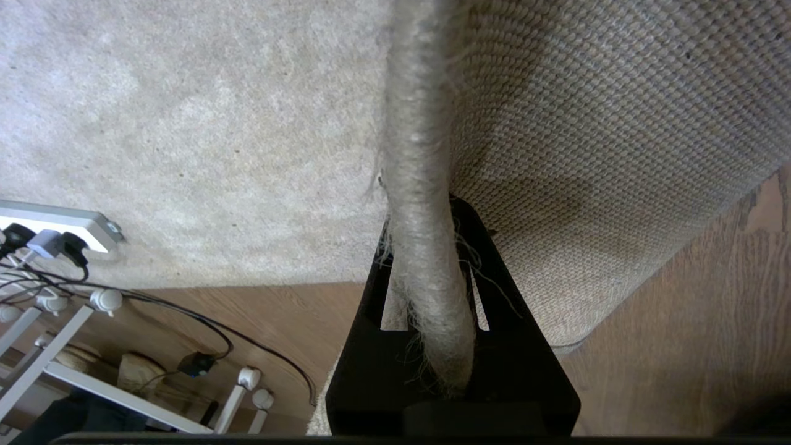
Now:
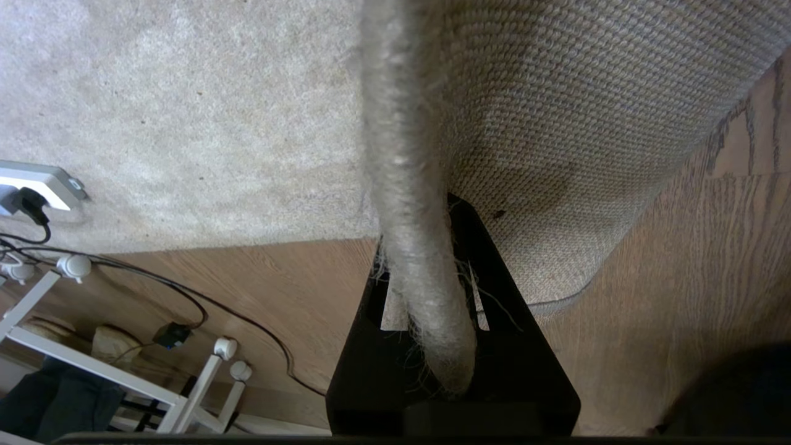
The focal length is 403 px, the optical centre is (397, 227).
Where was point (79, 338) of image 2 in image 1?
[105, 364]
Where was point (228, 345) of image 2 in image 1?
[252, 375]
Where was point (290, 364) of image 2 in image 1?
[312, 393]
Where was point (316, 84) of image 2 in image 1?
[350, 146]
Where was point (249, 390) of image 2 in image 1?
[270, 417]
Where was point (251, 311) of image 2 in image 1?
[276, 343]
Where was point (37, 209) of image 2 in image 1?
[77, 252]
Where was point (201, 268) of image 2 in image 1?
[228, 304]
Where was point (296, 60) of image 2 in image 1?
[331, 125]
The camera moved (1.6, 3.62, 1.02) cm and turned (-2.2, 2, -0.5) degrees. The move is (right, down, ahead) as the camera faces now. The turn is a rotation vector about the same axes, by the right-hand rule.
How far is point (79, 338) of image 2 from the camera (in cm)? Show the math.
In image 1: (105, 364)
Lens distortion: small
With the camera's turn undone = (105, 364) rotated by (2.2, -2, 0.5) degrees = (86, 348)
Disparity in y = 348 − 338 = 10 px
Pixels from centre = 348 − 227 = 121 px
Depth = (focal length × move down − pixels from centre × move ahead) ÷ disparity = (403 × 3.62 − 121 × 1.02) ÷ 10 = (1458.86 − 123.42) ÷ 10 = 1335.44 ÷ 10 = 133.5 cm
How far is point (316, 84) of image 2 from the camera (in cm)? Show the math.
In image 1: (350, 146)
Lens distortion: small
With the camera's turn undone = (350, 146) rotated by (2.2, -2, 0.5) degrees = (336, 129)
Disparity in y = 129 − 84 = 45 px
Pixels from centre = 129 − 227 = -98 px
Depth = (focal length × move down − pixels from centre × move ahead) ÷ disparity = (403 × 3.62 − (-98) × 1.02) ÷ 45 = (1458.86 − (-99.96)) ÷ 45 = 1558.82 ÷ 45 = 34.6 cm
